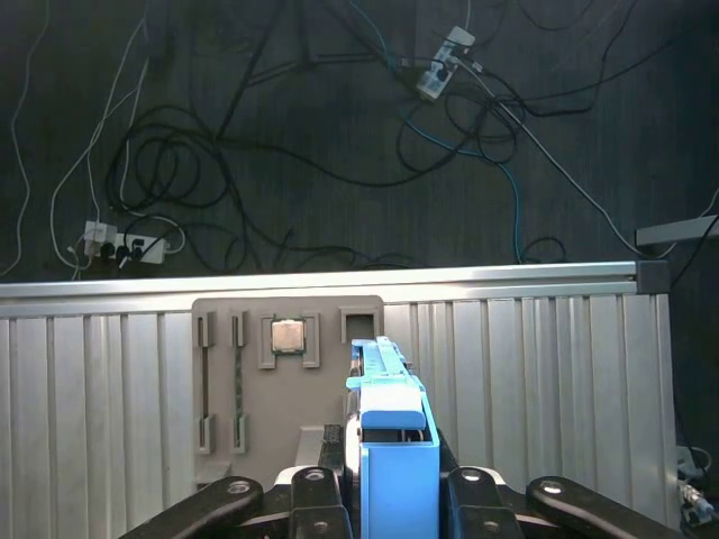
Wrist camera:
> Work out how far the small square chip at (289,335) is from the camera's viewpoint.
Approximately 46.4cm.
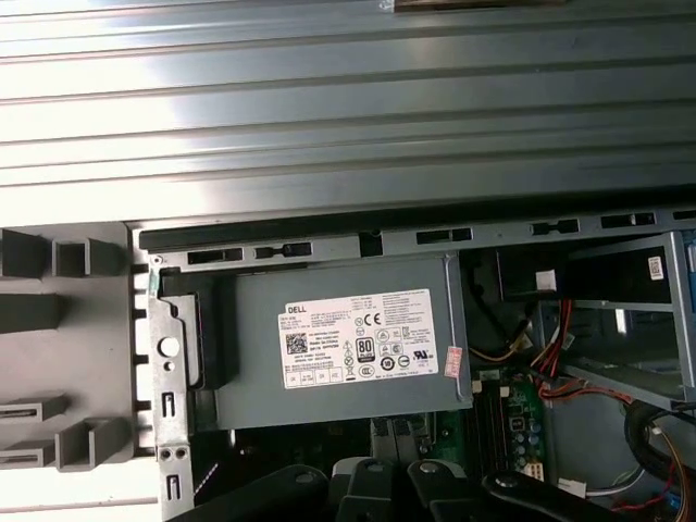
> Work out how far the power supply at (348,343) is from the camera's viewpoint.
Approximately 21.5cm.
